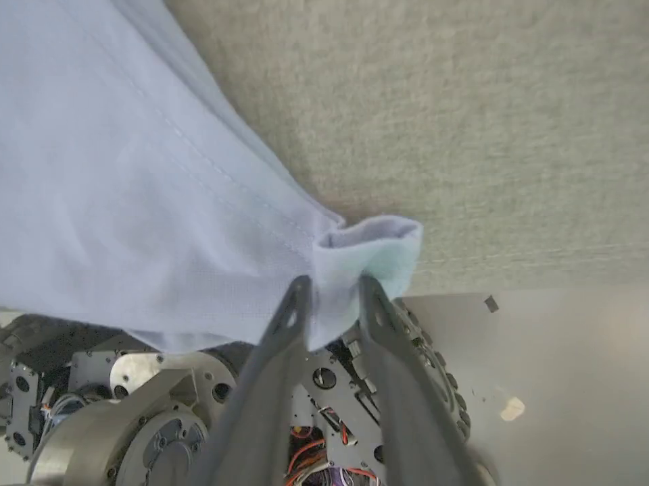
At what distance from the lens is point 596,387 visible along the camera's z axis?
39.4 cm

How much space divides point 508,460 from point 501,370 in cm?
13.5

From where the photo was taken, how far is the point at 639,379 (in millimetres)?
381

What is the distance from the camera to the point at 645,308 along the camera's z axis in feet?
1.196

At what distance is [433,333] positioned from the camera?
43.0 cm

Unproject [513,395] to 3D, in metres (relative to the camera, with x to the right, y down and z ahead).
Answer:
(0.245, 0.199, 0.422)

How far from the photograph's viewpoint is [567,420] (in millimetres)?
411

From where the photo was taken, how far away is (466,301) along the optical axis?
413 mm

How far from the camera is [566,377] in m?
0.401

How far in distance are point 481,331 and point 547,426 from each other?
0.518 feet

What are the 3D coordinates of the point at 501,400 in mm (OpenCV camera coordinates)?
(233, 208, 427)

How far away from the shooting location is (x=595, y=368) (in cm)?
39.0

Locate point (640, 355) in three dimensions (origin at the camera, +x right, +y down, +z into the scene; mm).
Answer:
(382, 136, 379)

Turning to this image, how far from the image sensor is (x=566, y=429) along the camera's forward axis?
0.413 metres

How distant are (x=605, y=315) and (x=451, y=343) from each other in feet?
0.591
